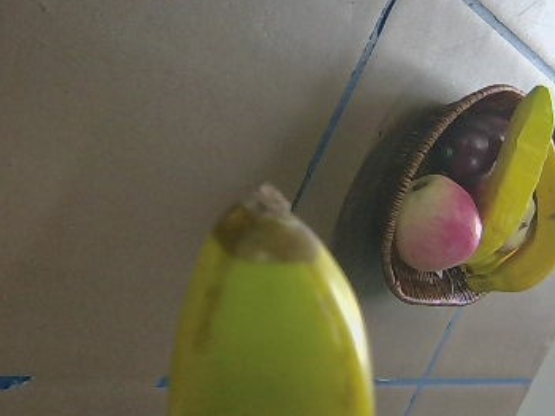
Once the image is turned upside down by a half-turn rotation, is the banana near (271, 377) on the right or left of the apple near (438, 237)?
Right
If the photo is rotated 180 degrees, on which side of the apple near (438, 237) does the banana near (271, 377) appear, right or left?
Right
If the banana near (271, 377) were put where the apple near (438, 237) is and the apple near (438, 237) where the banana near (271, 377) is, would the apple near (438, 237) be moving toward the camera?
Yes
